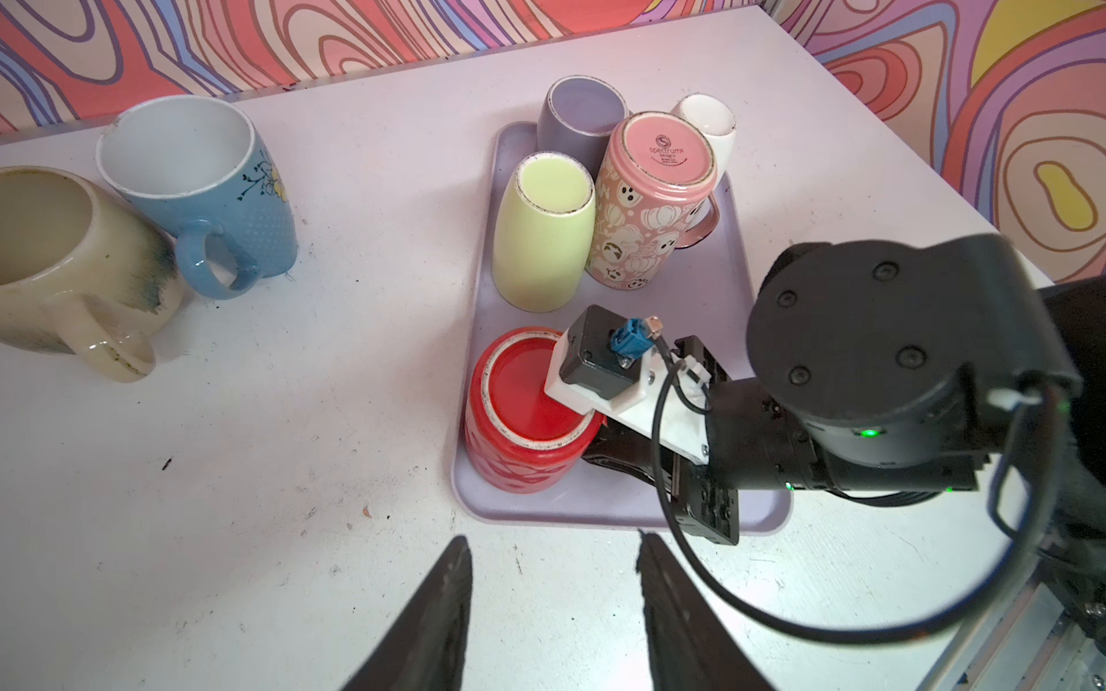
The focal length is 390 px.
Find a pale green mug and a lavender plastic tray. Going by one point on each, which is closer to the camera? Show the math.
Pale green mug: pixel (547, 207), depth ≈ 26.2 cm
Lavender plastic tray: pixel (700, 291), depth ≈ 38.8 cm
Depths: 26.2 < 38.8
Answer: pale green mug
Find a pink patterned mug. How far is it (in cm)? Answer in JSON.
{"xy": [658, 171], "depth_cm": 28.0}
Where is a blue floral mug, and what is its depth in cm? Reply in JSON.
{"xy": [182, 154], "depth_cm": 26.8}
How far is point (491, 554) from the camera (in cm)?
26.8
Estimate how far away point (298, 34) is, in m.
0.408
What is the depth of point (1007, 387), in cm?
10.0
